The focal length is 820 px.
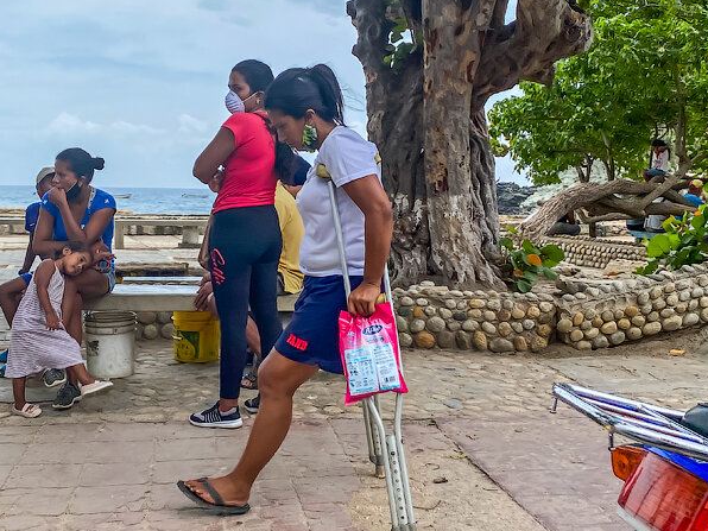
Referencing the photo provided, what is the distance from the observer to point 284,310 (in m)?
5.74

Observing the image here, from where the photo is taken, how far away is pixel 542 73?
863 centimetres

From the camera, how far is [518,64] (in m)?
8.22

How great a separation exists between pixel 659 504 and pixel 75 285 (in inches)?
152

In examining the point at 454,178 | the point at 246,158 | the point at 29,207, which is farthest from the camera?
the point at 454,178

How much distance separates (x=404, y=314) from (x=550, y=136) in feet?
47.5

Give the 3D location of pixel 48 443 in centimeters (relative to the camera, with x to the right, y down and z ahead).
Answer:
(-163, 95, 426)

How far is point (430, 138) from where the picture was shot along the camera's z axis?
8.01m

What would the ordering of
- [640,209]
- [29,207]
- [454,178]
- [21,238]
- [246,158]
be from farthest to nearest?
[21,238] → [640,209] → [454,178] → [29,207] → [246,158]

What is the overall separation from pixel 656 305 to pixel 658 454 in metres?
5.69

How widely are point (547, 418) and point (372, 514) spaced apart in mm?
2047

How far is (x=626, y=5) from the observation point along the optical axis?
19.4 m

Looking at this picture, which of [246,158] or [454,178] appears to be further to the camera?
[454,178]

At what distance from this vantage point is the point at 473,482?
3.95m

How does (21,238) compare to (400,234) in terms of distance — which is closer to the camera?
(400,234)

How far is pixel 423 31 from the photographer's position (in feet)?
25.7

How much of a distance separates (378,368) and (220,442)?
5.57 feet

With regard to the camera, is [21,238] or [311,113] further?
[21,238]

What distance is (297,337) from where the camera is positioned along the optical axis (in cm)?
319

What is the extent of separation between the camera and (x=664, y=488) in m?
2.24

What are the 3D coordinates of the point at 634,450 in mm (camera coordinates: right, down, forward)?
(842, 557, 2530)

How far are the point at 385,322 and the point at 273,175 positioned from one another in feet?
5.03

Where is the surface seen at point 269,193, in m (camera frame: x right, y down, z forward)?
(-0.45, -0.39, 4.30)
